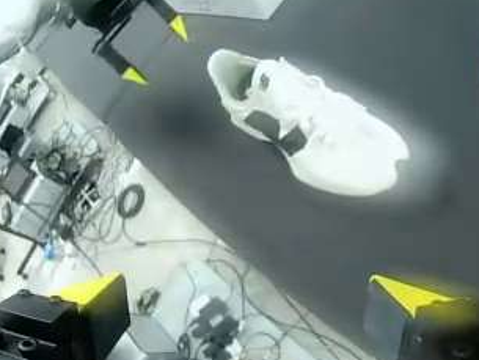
[request] After turning this image 90 degrees to the right, is the shoe at (341,150) in the top or bottom half?
[reply] bottom
[request] Taking x to grow rightward, would the offset dx = x_object - x_centre for the shoe at (341,150) be positive or negative?
[reply] positive
